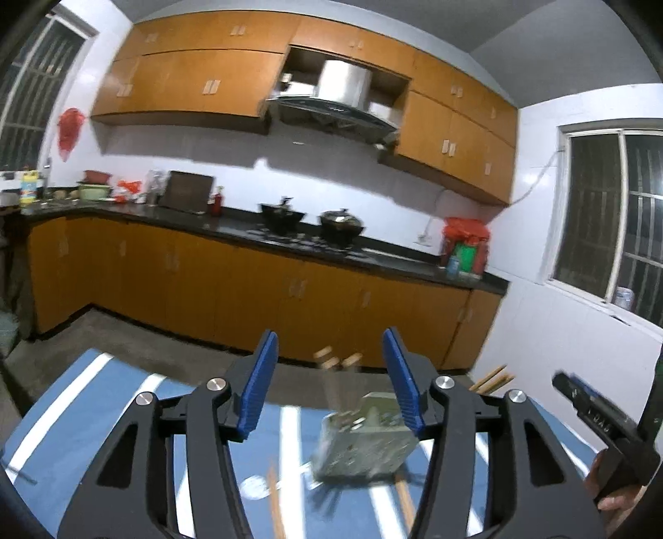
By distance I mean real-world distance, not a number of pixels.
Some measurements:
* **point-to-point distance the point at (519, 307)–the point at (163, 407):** 2.07 m
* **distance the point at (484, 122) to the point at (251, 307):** 2.23 m
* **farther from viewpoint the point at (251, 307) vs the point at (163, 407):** the point at (251, 307)
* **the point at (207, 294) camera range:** 1.38 m
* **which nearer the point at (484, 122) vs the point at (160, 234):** the point at (160, 234)
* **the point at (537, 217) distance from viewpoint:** 1.44 m
